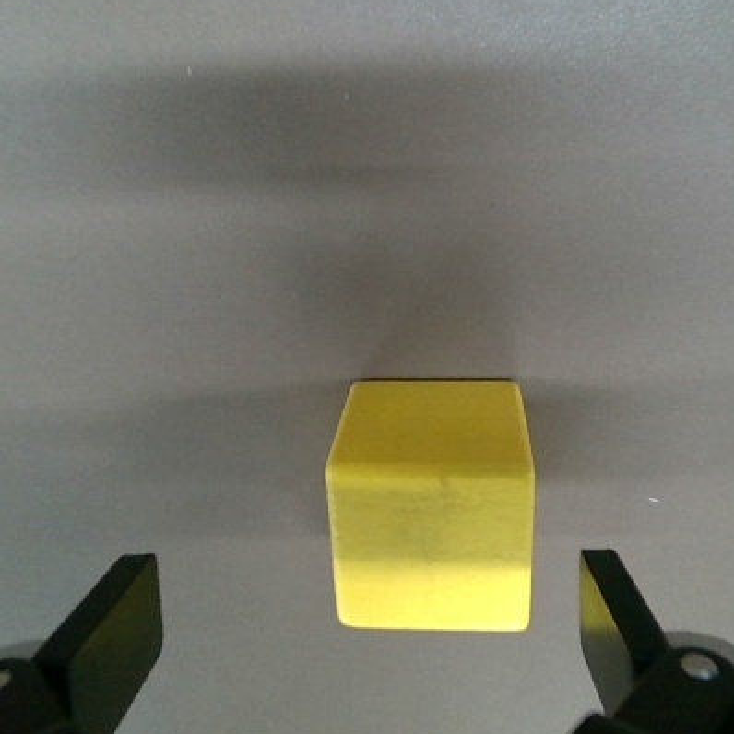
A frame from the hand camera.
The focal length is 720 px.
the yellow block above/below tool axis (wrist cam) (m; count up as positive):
0.021
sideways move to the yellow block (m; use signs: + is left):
-0.014
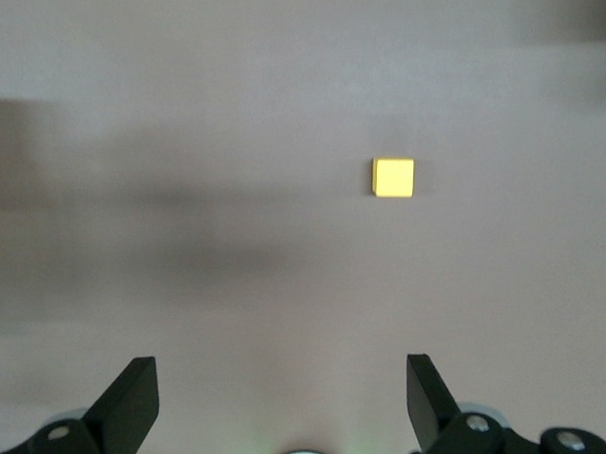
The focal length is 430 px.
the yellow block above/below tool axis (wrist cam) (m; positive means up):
0.059
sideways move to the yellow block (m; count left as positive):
-0.128
